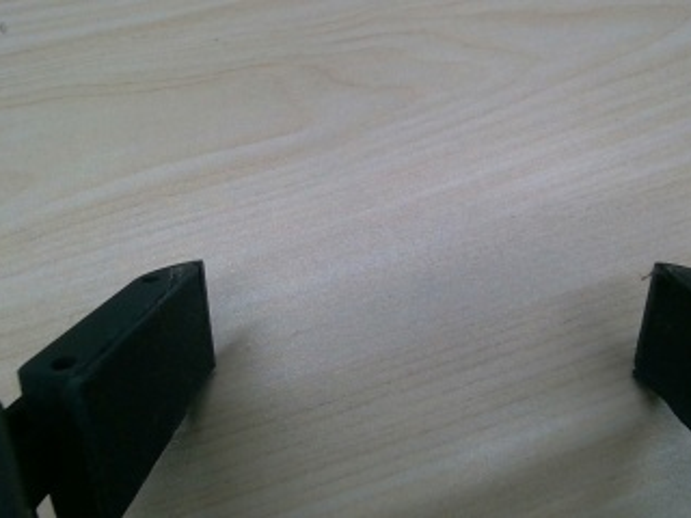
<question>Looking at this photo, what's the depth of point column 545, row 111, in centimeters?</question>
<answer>approx. 12.8cm</answer>
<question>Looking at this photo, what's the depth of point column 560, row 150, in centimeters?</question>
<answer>approx. 12.2cm</answer>
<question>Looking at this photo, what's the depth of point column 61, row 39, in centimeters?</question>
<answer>approx. 15.7cm</answer>
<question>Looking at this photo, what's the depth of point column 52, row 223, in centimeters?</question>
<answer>approx. 12.4cm</answer>
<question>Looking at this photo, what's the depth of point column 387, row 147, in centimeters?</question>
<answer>approx. 12.6cm</answer>
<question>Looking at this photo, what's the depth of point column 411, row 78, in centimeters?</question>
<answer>approx. 13.8cm</answer>
